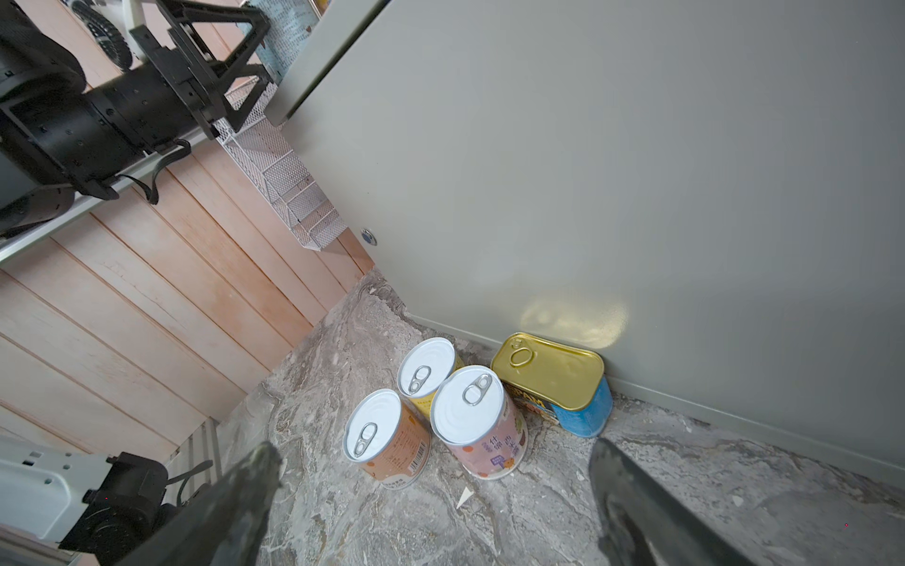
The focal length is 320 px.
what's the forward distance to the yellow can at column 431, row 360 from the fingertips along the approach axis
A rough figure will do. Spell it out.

Twenty-two centimetres

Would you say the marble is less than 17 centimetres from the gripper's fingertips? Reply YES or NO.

NO

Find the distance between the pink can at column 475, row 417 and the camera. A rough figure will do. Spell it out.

Twenty-eight centimetres

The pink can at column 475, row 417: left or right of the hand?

Right

